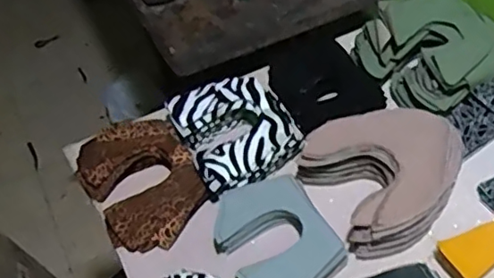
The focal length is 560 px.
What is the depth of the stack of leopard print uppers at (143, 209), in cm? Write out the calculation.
Endpoints: (110, 125), (174, 243)
Real size ≈ 17.1 cm
Apparent size = √((174 - 110)² + (243 - 125)²) = 134 px
Distance from the camera = focal length × real size / apparent size = 560 × 17.1 / 134 = 71.5 cm
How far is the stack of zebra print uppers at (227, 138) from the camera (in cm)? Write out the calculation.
Endpoints: (209, 82), (261, 180)
Real size ≈ 14.6 cm
Apparent size = √((261 - 209)² + (180 - 82)²) = 111 px
Distance from the camera = focal length × real size / apparent size = 560 × 14.6 / 111 = 73.7 cm
